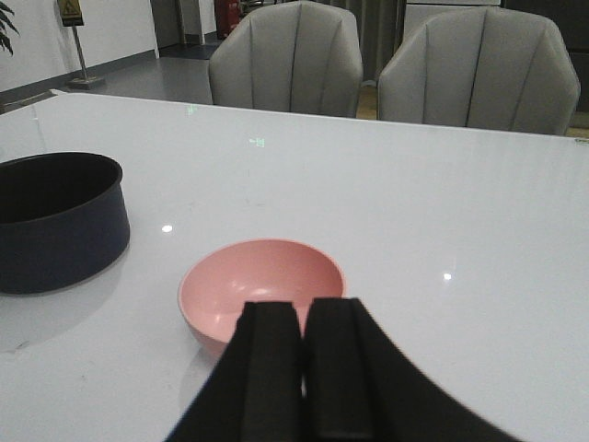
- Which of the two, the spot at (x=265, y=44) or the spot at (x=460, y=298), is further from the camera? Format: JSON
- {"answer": "spot at (x=265, y=44)"}
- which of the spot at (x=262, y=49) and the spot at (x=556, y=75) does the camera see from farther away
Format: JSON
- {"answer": "spot at (x=262, y=49)"}
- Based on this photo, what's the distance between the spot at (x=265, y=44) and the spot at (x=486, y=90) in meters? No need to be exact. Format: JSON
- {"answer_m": 0.66}
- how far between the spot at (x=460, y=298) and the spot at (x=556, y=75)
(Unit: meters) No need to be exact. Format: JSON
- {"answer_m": 0.89}
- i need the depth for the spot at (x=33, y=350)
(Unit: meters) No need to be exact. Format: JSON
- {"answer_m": 0.39}
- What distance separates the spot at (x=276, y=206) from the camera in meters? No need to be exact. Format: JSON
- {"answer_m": 0.60}
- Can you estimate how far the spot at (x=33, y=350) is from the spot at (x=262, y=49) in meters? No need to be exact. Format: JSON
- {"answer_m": 1.21}
